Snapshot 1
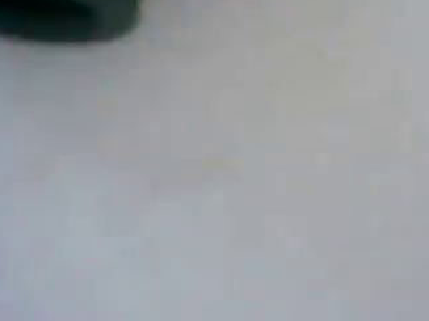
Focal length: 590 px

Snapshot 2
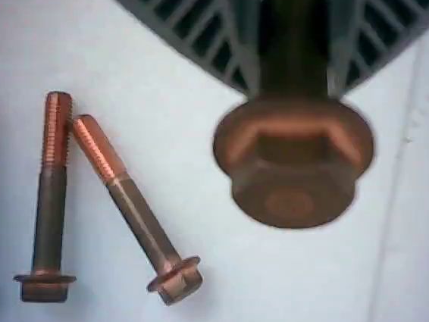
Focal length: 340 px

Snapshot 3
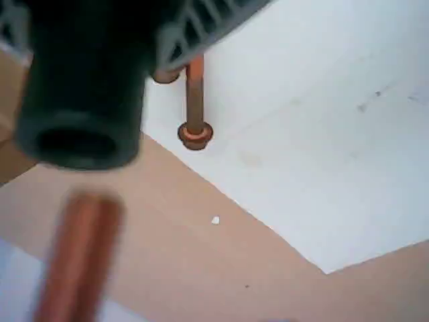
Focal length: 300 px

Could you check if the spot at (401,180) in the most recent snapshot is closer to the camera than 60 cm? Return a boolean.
true
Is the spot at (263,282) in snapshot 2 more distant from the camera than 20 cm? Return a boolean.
true
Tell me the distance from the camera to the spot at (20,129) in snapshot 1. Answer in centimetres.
I'd estimate 15.9 cm.
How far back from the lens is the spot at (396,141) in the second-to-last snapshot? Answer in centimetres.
The spot at (396,141) in the second-to-last snapshot sits about 28.0 cm away.
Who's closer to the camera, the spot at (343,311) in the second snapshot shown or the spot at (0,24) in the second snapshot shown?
That's the spot at (0,24) in the second snapshot shown.
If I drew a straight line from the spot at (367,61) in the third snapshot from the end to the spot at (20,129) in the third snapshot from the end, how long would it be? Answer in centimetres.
roughly 9.0 cm
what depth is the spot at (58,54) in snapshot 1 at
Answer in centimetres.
Maybe 15.1 cm.
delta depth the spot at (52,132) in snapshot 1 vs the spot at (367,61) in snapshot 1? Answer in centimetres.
The spot at (52,132) in snapshot 1 is farther by 2.1 cm.
